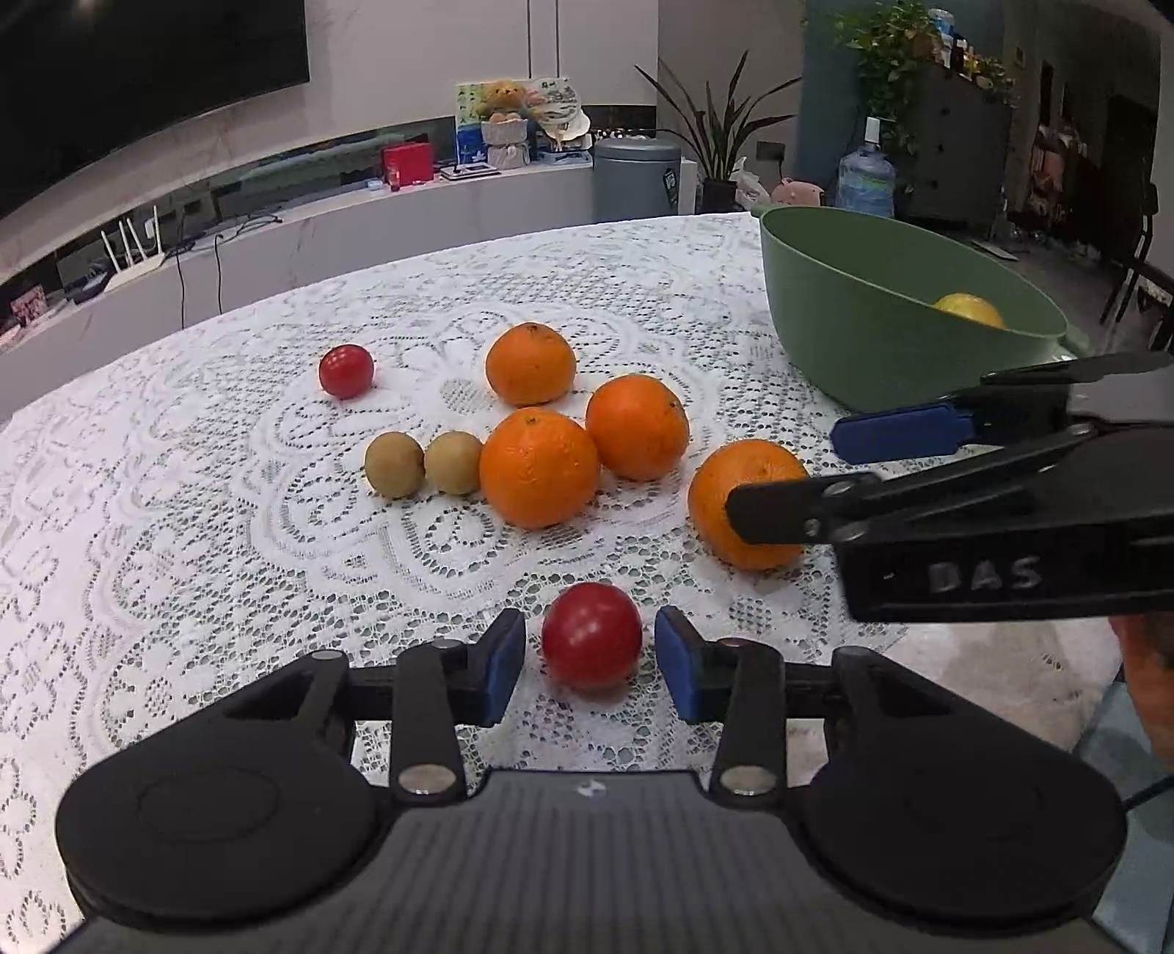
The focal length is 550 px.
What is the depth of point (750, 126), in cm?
149.8
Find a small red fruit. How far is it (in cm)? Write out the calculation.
Location: (591, 635)
Opposite edges: (592, 582), (592, 696)
Apparent size = 696 − 582 = 114 px
True size ≈ 3.4 cm
Depth = focal length × true size ÷ apparent size = 550 × 3.4 ÷ 114 = 16.4 cm
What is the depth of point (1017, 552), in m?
0.068
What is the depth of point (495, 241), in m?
0.500
